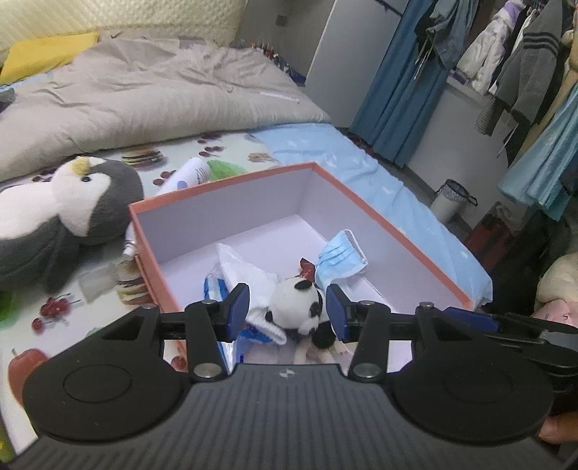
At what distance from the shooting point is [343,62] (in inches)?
68.50

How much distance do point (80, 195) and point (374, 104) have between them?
7.805 ft

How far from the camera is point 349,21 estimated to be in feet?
4.785

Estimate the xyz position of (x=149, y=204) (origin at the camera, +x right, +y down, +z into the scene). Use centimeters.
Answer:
(-15.9, -2.5, 28.0)

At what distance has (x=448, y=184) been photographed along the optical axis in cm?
179.0

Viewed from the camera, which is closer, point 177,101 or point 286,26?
point 177,101

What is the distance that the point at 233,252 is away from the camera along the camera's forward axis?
34.5cm

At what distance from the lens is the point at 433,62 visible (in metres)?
1.535

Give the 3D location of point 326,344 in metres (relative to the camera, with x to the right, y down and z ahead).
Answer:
(0.044, 0.138, 0.296)

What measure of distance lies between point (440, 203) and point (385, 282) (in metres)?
1.762

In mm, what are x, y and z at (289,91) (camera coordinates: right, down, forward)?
(5, -553, 1012)

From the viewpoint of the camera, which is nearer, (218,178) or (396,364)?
(396,364)

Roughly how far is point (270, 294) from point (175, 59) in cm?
94.4

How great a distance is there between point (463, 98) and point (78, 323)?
241.5 centimetres

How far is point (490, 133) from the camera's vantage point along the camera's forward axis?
3.918 ft

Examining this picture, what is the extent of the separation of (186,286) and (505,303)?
1.557 meters

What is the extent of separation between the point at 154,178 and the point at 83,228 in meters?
0.223

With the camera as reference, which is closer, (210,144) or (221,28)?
(210,144)

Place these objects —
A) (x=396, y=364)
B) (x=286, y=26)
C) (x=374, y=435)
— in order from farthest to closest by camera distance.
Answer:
(x=286, y=26)
(x=396, y=364)
(x=374, y=435)

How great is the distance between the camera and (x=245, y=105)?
678 millimetres

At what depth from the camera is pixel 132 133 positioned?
0.486m

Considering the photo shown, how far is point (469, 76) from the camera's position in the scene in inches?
42.85

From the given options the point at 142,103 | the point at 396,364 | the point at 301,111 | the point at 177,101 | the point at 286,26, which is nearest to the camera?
the point at 396,364
